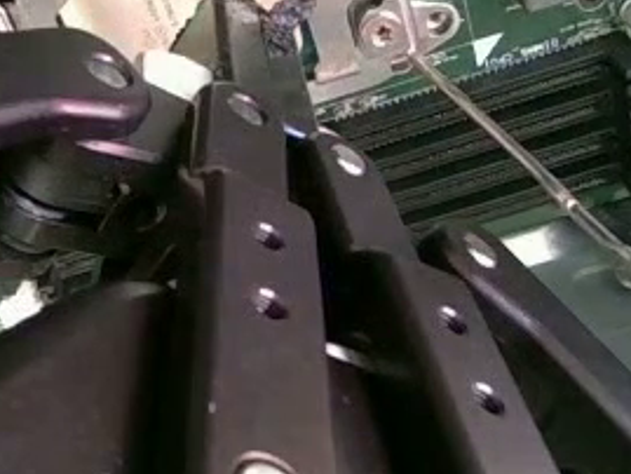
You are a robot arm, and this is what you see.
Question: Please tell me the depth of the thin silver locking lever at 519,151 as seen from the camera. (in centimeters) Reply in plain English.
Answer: The thin silver locking lever at 519,151 sits about 21.3 centimeters away.

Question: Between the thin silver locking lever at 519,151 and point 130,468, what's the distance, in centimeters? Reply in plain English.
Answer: I get 15.8 centimeters.

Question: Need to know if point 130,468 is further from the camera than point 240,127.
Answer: no

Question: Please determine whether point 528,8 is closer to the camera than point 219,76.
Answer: no

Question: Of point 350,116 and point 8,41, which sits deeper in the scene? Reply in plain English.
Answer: The farther one is point 350,116.

